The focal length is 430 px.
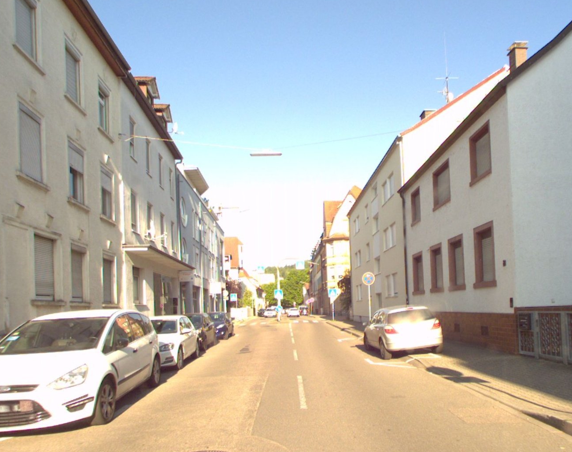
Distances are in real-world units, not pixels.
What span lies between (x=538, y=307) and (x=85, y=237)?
1401 cm

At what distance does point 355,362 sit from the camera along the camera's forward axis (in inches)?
439

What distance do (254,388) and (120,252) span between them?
12.1 meters

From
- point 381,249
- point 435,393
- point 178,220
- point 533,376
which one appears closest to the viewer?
point 435,393

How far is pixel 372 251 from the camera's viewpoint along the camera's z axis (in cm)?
2916

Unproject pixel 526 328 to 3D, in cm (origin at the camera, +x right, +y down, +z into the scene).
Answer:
(595, 247, 997)

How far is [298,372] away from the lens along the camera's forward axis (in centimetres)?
957

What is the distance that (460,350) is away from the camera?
11.9m

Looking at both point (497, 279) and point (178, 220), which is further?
point (178, 220)

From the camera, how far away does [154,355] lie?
849 cm

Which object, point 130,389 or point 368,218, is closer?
point 130,389

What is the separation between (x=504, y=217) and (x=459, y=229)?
119 inches

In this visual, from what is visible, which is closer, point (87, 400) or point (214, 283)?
point (87, 400)

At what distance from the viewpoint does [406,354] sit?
451 inches

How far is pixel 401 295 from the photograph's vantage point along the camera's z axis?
21886 millimetres

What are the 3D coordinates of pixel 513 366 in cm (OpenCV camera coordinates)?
(516, 310, 901)

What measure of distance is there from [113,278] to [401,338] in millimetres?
11557

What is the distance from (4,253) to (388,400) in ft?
31.2

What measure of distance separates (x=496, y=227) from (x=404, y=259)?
988 cm

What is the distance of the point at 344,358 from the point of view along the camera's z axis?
40.1 ft

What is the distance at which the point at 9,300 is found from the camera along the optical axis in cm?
1051

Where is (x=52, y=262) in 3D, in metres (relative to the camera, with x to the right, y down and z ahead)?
(-6.79, 1.11, 12.86)

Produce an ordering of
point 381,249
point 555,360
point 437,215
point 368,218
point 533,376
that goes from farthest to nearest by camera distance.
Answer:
point 368,218, point 381,249, point 437,215, point 555,360, point 533,376
